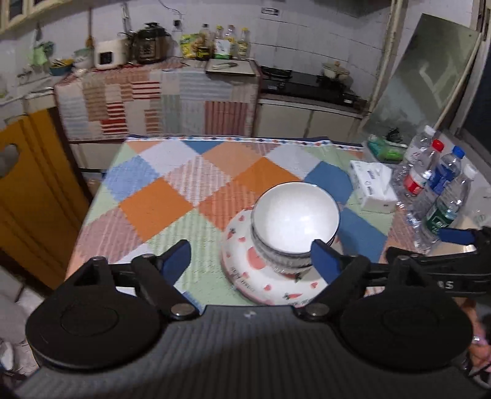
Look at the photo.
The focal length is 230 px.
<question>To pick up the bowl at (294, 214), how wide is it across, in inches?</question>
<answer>4.6 in or so.</answer>
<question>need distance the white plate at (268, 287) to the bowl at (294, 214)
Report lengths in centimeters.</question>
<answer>11.7 cm or so.</answer>
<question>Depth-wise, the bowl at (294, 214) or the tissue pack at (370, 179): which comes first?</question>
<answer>The bowl, it seems.</answer>
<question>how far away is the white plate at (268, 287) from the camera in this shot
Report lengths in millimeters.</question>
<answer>About 320 mm.</answer>
